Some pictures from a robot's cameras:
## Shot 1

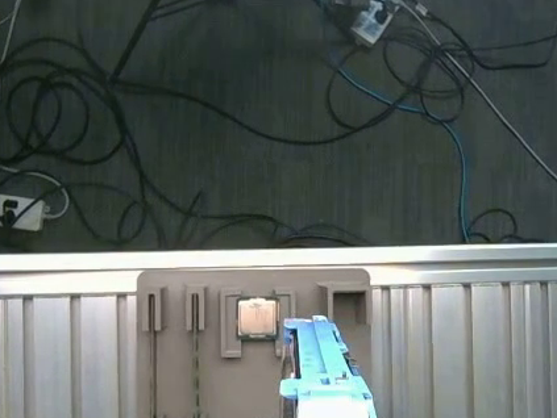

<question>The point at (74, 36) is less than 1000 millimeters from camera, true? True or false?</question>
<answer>false</answer>
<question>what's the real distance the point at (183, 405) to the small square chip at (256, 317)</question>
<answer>99 millimeters</answer>
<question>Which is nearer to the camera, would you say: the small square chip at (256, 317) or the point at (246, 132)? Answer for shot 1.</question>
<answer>the small square chip at (256, 317)</answer>
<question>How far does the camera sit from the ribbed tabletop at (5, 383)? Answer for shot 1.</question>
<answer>443 millimeters</answer>
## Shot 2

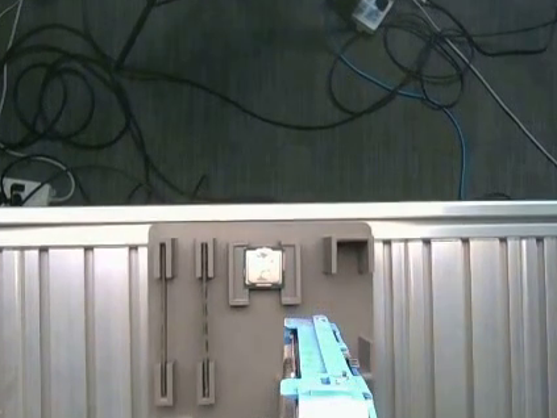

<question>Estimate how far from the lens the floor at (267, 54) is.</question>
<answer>1352 millimeters</answer>
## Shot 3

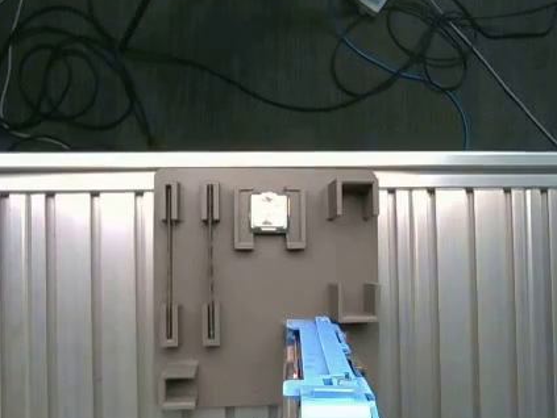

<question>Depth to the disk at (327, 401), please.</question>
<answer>122 millimeters</answer>
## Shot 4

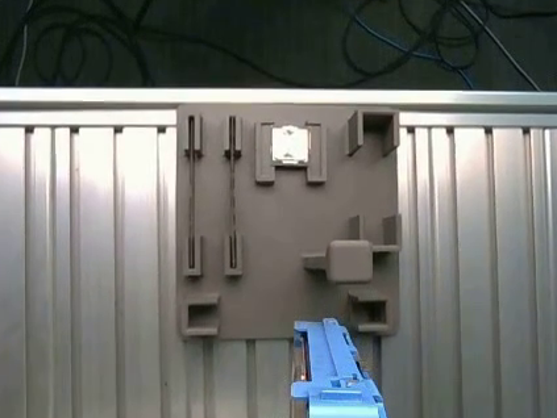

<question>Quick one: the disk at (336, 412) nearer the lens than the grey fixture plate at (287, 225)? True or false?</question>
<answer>true</answer>
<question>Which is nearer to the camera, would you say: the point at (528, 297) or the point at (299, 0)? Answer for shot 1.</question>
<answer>the point at (528, 297)</answer>
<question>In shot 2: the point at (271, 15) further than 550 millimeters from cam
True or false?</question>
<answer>true</answer>
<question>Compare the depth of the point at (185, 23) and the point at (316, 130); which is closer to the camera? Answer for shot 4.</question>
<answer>the point at (316, 130)</answer>
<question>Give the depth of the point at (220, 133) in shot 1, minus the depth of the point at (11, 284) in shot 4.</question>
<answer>834 millimeters</answer>
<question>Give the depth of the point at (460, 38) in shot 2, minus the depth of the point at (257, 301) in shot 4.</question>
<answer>918 millimeters</answer>
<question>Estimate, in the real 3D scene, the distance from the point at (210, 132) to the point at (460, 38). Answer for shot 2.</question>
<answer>705 millimeters</answer>
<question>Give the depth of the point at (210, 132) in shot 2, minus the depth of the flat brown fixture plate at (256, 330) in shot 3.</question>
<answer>850 millimeters</answer>
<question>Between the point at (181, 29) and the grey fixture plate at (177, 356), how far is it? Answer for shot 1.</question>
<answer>1058 millimeters</answer>
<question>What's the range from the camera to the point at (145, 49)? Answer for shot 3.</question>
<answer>1335 millimeters</answer>
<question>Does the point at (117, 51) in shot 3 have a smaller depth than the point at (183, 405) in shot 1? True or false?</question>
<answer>false</answer>
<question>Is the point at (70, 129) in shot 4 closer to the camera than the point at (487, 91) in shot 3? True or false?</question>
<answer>true</answer>
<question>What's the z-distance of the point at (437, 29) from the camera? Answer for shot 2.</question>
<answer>1391 millimeters</answer>
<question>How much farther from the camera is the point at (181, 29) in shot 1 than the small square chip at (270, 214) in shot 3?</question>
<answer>851 millimeters</answer>
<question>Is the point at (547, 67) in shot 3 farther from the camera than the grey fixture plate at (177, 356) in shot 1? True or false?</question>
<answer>true</answer>
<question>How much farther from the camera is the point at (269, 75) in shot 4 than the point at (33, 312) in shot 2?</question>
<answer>883 millimeters</answer>
